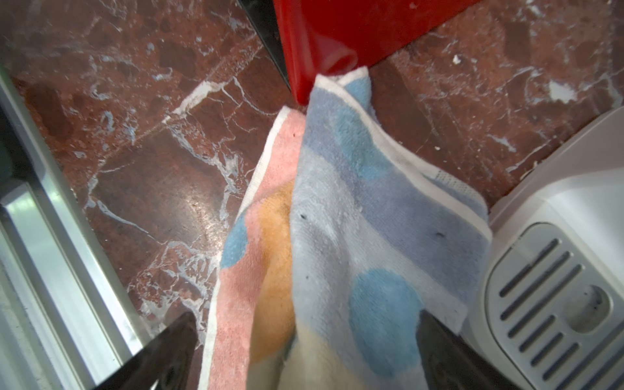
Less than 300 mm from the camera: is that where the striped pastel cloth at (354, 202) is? Yep
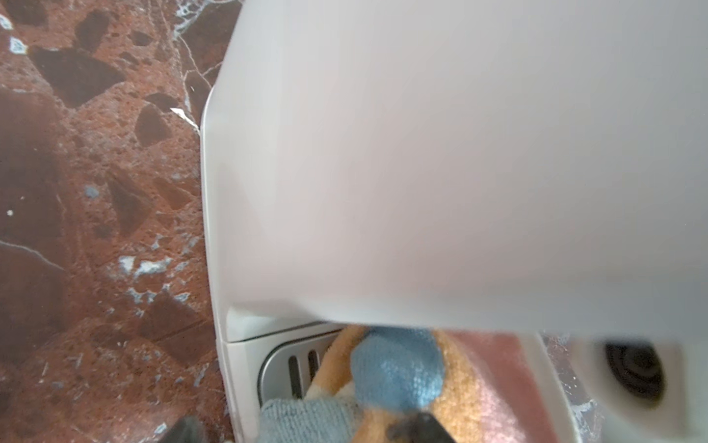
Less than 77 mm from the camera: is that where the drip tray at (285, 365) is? Nope
